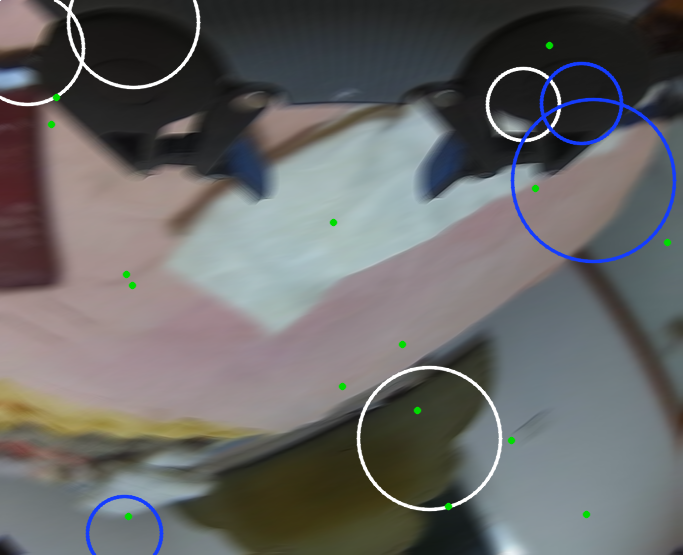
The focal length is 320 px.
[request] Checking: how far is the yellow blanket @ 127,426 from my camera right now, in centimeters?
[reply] 44
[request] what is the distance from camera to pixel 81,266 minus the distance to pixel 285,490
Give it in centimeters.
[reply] -114
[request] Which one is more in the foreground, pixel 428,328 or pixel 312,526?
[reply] pixel 428,328
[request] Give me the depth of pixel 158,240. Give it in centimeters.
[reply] 21
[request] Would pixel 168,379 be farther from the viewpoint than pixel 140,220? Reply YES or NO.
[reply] YES.
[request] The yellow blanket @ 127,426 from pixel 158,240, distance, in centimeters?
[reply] 48
